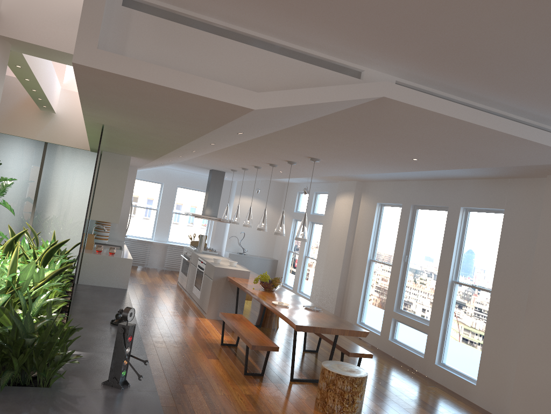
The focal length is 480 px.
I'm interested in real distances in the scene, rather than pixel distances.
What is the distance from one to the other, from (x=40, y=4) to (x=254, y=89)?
1637mm

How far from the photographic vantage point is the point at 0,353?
312cm

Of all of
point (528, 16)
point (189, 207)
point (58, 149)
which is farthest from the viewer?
point (189, 207)

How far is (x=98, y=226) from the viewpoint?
791 centimetres

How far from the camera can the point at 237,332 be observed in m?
5.55

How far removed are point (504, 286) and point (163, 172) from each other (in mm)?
8685

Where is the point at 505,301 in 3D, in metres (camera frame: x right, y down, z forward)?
(2.65, 1.09, 5.49)

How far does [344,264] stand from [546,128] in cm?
581

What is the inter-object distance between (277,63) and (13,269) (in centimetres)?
296

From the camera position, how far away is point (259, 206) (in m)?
12.4

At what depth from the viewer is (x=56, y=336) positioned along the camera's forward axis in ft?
10.5

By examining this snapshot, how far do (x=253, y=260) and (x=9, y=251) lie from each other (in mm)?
6767

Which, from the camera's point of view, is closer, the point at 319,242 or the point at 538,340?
the point at 538,340

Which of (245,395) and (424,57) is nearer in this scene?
(424,57)

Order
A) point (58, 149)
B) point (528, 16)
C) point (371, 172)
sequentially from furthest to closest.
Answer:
point (58, 149), point (371, 172), point (528, 16)

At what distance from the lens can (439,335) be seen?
6376 mm

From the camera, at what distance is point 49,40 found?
3.11m

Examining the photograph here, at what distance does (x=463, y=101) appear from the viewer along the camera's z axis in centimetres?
307

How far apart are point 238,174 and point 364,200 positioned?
2.70 meters

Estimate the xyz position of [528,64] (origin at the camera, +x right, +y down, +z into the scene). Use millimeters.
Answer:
(1261, -706, 2376)

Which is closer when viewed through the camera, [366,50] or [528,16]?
[528,16]

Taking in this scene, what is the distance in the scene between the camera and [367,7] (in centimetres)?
207

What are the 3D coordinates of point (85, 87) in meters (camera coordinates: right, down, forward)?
(-1.05, -0.66, 2.63)
